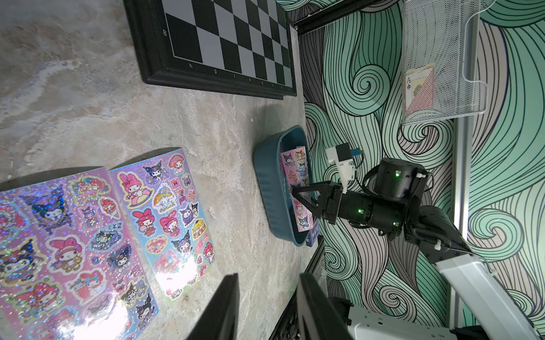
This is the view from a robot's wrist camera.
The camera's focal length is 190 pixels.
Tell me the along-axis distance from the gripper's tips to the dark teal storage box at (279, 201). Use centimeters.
Approximately 25.7 centimeters.

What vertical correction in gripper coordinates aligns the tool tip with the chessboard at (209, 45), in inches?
Shift 4.5 inches up.

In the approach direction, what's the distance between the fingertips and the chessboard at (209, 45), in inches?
I'd say 9.2 inches.

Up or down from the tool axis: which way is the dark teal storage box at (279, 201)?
Move the gripper down.

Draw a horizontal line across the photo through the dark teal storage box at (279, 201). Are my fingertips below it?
Yes.

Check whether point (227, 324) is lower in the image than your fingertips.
Yes.

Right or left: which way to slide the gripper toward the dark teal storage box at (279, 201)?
Right, no doubt.

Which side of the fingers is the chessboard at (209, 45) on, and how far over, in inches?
I'd say 3.1 inches to the left.

